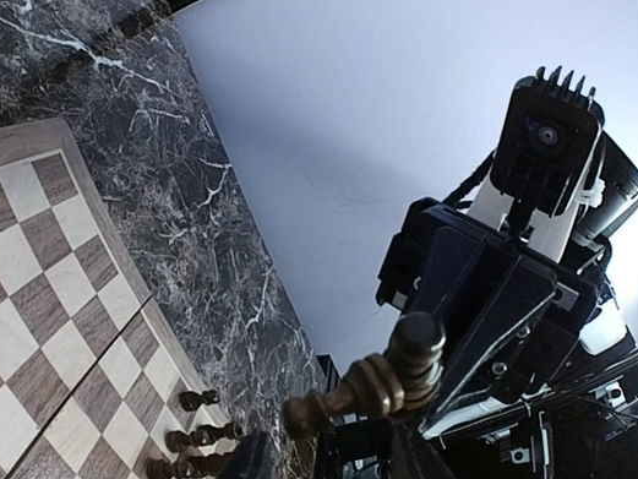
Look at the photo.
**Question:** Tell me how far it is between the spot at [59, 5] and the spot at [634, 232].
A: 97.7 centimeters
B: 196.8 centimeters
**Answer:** A

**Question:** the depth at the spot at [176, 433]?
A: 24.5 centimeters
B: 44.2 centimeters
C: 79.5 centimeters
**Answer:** A

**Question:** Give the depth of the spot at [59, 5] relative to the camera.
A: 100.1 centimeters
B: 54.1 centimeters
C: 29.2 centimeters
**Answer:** C

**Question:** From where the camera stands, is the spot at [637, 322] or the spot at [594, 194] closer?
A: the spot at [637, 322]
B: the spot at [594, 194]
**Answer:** B

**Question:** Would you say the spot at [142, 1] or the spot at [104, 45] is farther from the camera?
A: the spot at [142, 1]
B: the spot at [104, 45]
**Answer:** A

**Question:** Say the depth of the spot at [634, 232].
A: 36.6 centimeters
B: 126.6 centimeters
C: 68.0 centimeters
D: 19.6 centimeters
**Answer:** C

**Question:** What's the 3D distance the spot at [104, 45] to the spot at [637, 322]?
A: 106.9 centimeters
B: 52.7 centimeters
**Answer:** A

